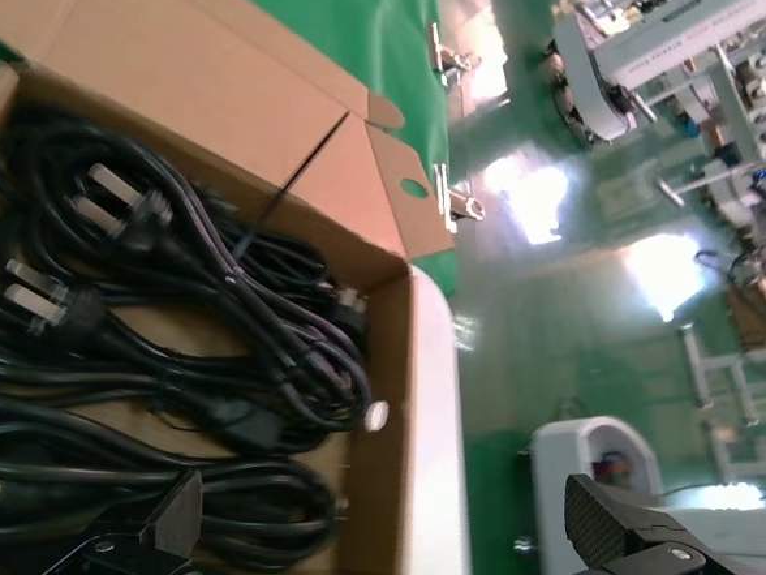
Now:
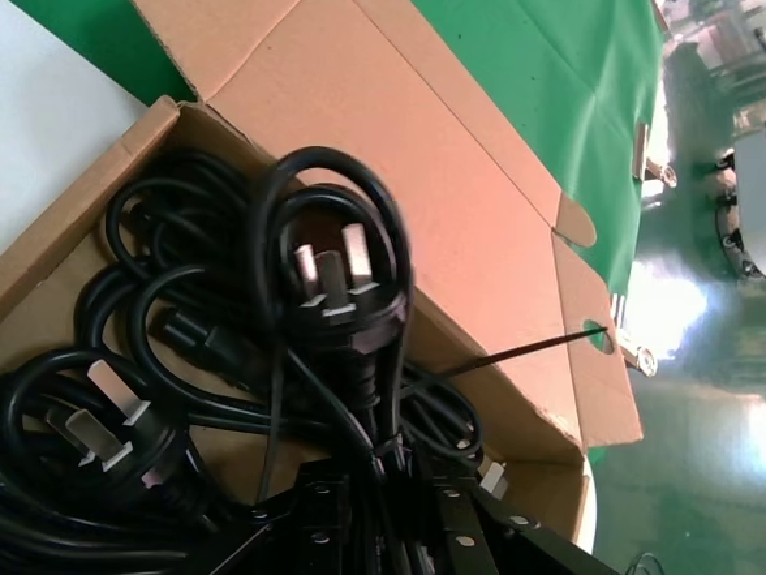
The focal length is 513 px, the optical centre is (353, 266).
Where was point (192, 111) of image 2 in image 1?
[26, 70]
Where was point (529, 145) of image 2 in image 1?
[331, 58]
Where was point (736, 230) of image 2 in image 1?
[573, 106]
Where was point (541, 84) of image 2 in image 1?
[329, 5]
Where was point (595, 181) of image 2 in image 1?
[399, 77]
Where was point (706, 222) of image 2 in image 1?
[548, 106]
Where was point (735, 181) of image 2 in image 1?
[562, 64]
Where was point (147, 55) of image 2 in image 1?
out of view
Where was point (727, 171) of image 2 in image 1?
[554, 56]
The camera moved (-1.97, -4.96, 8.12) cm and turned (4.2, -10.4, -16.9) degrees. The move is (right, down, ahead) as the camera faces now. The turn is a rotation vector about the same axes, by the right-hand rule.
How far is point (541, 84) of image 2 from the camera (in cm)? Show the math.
In image 1: (329, 5)
Lens distortion: small
With the camera's turn undone = (329, 5) rotated by (-4.2, 10.4, 16.9) degrees = (491, 63)
Shift in x = 491 - 541 = -50 px
Pixels from centre = 491 - 353 = 138 px
Depth = (focal length * move right - pixels from centre * move ahead) / shift = (513 * (-1.97) - 138 * 8.12) / (-50) = (-1010.61 - 1120.56) / (-50) = -2131.17 / (-50) = 42.6 cm
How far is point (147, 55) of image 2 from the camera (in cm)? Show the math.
In image 1: out of view, so can't triangulate
Depth ≈ 21.2 cm
